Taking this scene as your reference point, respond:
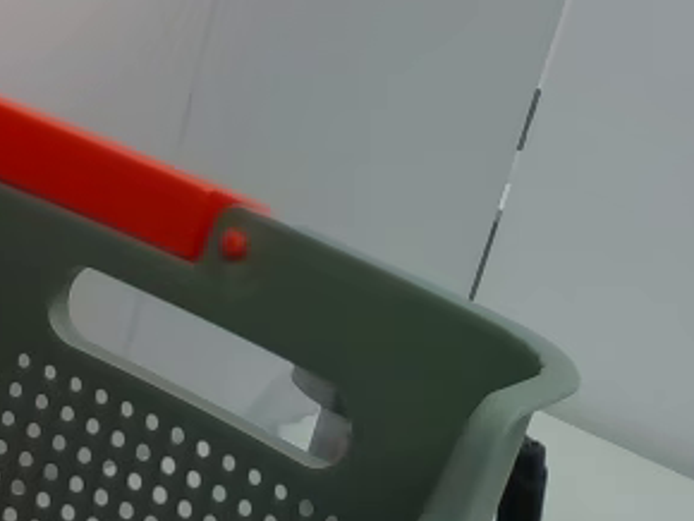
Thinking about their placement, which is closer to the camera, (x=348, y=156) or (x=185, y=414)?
(x=185, y=414)

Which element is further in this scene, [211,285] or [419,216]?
[419,216]

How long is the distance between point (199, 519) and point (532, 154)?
0.60 meters

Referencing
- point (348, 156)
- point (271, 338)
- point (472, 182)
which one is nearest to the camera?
point (271, 338)

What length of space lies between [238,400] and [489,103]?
0.909 feet

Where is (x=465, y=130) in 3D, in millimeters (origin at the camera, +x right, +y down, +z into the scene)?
(74, -82, 920)

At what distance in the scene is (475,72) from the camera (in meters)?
0.90

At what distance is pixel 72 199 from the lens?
0.46 meters

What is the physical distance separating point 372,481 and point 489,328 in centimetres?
5.9

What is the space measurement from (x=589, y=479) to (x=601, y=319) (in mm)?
142

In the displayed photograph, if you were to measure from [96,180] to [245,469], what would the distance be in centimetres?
10.1

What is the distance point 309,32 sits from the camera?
2.396ft

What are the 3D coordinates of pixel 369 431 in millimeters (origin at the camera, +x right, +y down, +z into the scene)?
(6, 48, 406)

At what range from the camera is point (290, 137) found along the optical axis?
2.452 feet

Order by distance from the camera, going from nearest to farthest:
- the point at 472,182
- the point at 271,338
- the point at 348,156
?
the point at 271,338 → the point at 348,156 → the point at 472,182

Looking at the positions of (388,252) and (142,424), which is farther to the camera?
(388,252)

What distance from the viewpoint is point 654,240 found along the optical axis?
37.85 inches

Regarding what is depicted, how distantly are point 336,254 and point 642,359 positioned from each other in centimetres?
59.7

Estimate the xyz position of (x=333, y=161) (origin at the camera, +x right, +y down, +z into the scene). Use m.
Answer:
(-0.007, -0.054, 0.794)

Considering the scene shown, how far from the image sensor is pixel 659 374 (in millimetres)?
967

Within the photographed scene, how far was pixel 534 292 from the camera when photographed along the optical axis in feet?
3.29

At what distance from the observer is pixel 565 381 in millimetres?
344

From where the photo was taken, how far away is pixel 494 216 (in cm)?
100.3
